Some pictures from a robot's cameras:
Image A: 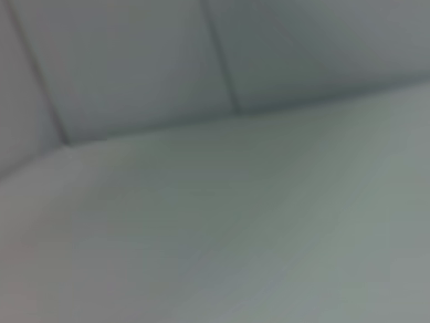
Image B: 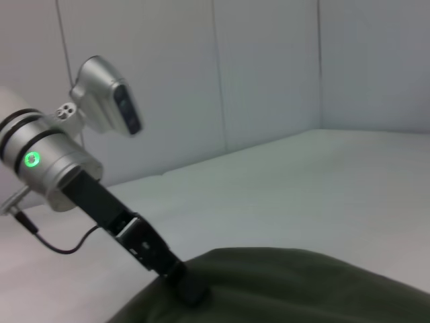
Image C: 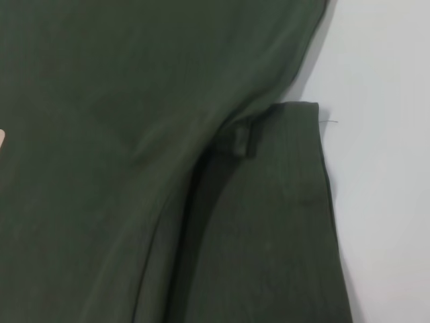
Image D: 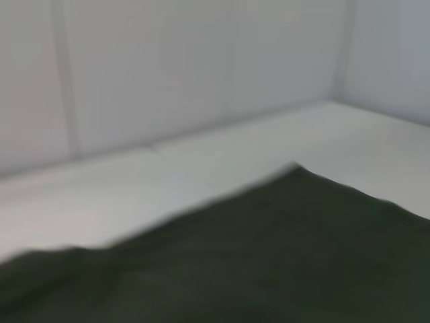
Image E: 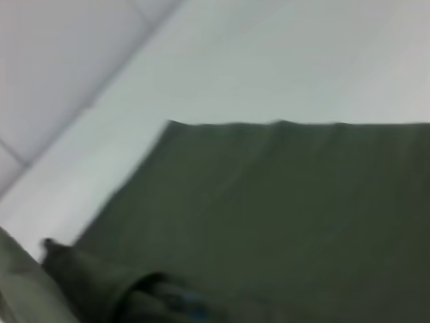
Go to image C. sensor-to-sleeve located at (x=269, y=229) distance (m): 0.246
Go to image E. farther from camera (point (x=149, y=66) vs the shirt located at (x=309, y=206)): point (x=149, y=66)
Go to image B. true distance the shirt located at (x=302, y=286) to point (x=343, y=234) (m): 0.149
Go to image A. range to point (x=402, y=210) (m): 0.543
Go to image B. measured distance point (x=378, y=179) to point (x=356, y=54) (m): 0.545
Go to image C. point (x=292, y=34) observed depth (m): 0.288
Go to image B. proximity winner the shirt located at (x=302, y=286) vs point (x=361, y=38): shirt located at (x=302, y=286)
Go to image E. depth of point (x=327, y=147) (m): 0.469
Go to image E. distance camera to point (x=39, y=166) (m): 0.875
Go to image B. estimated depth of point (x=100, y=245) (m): 0.600
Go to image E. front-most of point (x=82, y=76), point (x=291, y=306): point (x=291, y=306)
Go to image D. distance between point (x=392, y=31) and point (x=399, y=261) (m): 0.713
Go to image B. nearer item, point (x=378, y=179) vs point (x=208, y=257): point (x=208, y=257)
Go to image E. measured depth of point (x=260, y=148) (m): 0.531
